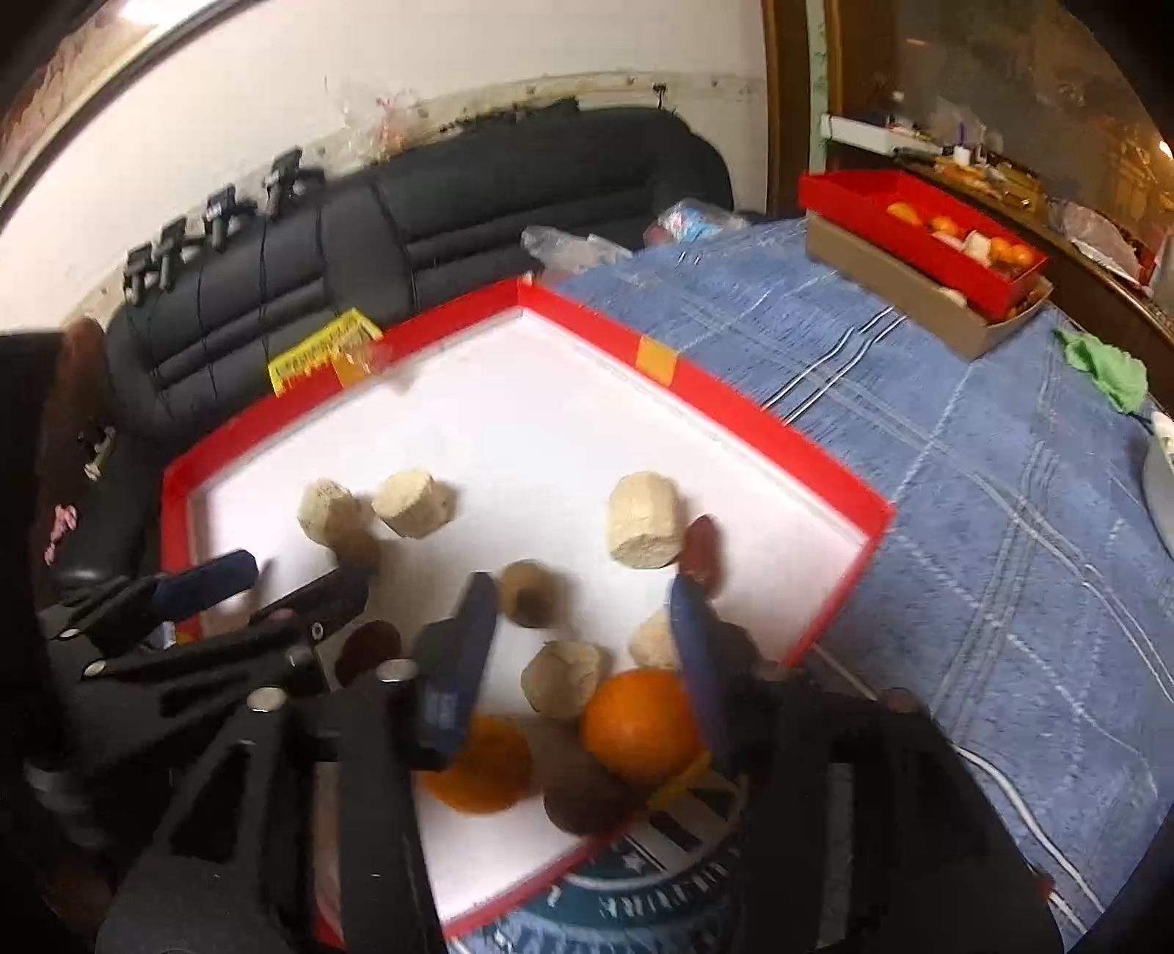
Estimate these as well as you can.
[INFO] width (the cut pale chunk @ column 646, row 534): 2.6 centimetres.
